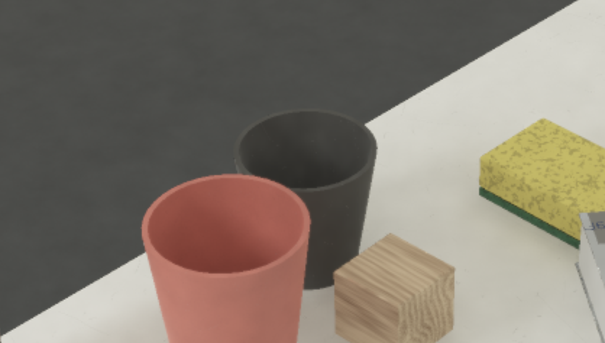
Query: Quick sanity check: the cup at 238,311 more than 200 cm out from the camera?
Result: No.
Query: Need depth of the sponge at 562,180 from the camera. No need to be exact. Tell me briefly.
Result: Somewhere near 107 cm.
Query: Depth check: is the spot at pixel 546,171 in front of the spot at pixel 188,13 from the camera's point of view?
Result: Yes.
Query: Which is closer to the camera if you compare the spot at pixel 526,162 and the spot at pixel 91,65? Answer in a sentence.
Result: The spot at pixel 526,162 is closer.
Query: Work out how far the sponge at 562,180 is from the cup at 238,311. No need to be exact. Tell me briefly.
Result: Close to 26 cm.
